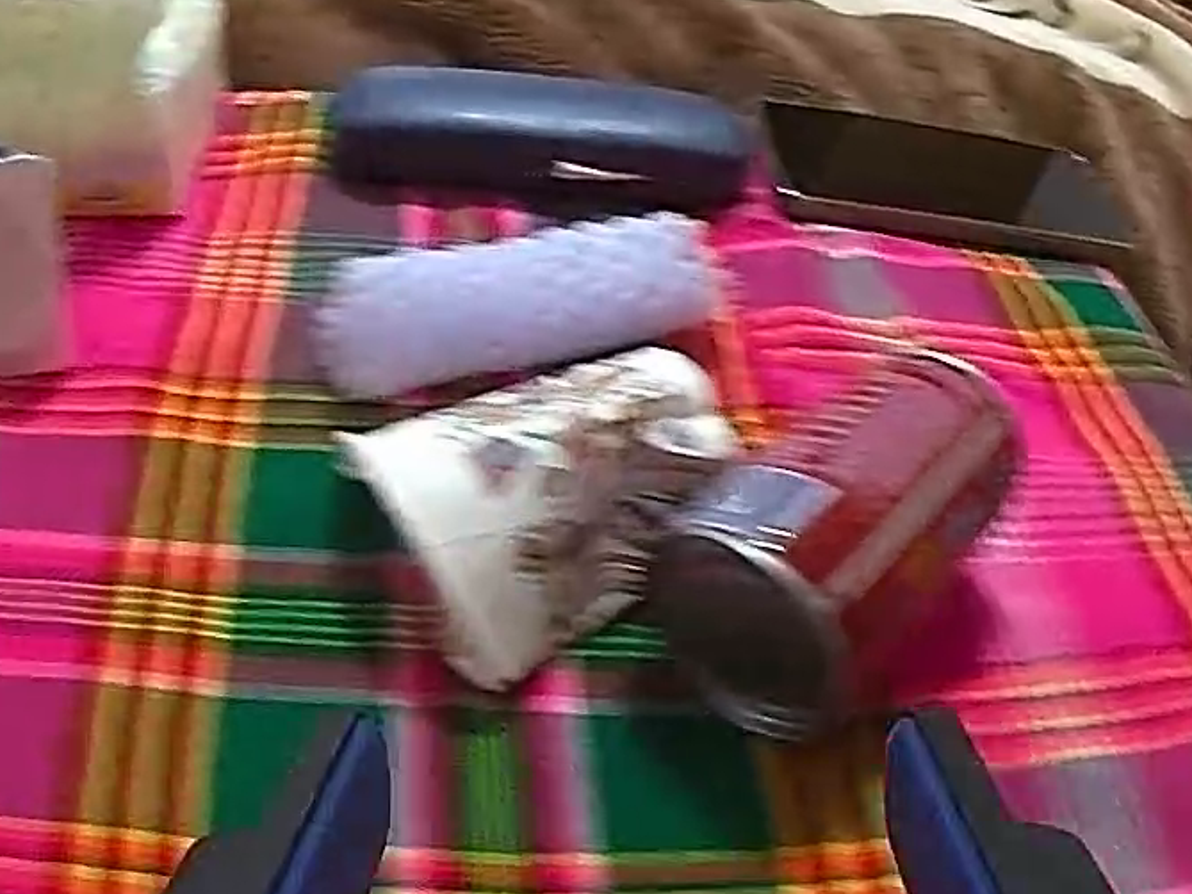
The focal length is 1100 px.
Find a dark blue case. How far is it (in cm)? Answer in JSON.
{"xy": [531, 139], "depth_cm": 35.3}
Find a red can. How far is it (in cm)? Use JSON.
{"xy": [865, 549], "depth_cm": 20.3}
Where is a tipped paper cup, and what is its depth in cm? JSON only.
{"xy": [542, 495], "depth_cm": 22.0}
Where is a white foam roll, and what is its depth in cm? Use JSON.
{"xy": [517, 303], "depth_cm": 27.6}
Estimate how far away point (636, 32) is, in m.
0.544
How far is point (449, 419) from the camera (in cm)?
23.1
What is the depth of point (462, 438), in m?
0.224
